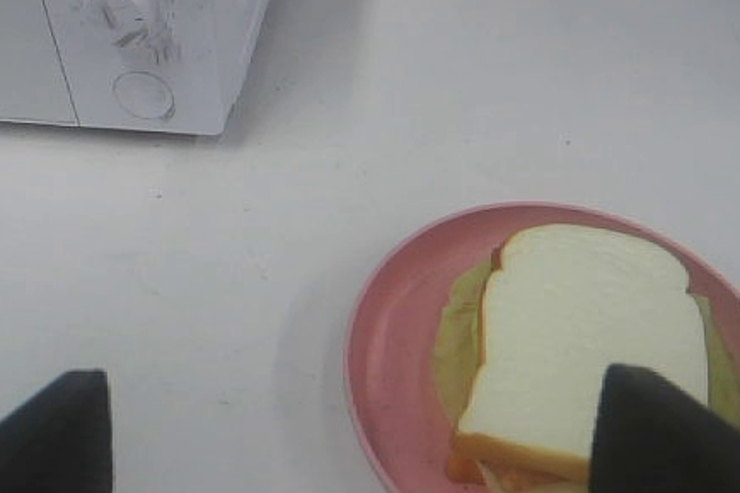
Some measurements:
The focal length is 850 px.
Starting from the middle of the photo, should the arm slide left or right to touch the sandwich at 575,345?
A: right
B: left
A
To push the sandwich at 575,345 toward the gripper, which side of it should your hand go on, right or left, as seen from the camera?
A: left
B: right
B
